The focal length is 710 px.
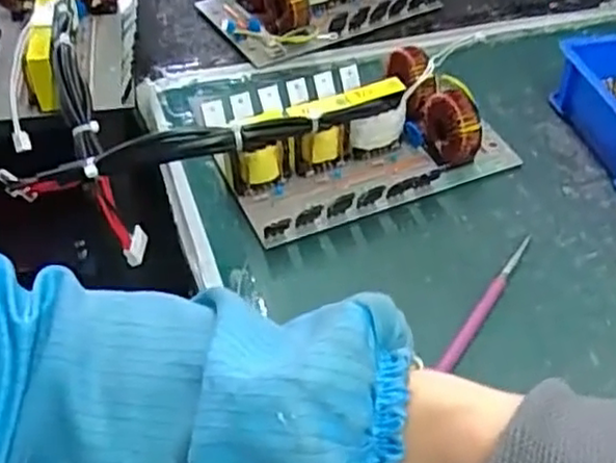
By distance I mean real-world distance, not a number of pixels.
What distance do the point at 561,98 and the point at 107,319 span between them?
440 mm

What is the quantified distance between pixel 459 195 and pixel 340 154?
0.09m

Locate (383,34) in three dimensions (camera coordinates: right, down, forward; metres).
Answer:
(0.075, -0.194, 0.689)

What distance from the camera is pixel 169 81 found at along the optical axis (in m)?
0.62

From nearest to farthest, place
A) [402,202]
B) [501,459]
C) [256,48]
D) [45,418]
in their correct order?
[501,459]
[45,418]
[402,202]
[256,48]

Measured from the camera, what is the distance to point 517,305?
0.44m

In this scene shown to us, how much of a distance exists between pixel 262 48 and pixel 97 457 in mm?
453

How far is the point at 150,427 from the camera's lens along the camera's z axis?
0.863 feet

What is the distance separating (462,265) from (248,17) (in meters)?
0.36

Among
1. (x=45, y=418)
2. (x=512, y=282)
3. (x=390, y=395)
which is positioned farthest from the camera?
(x=512, y=282)

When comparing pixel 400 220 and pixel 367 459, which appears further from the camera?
pixel 400 220

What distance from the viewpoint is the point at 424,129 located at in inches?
21.96

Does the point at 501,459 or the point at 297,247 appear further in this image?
the point at 297,247

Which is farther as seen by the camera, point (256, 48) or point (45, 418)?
point (256, 48)

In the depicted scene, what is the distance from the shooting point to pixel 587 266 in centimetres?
46.5

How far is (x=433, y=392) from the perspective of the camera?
239 mm

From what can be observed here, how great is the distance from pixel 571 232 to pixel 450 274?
3.90 inches

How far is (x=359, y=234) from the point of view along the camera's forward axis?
0.49 meters

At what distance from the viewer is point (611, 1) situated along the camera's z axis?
2.417 ft

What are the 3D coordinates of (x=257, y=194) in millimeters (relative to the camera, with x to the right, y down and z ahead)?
(-36, -26, 499)

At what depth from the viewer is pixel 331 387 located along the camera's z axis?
0.738ft

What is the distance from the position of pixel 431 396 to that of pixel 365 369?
0.03 m

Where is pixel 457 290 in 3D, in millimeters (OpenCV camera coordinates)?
(96, 38, 452)
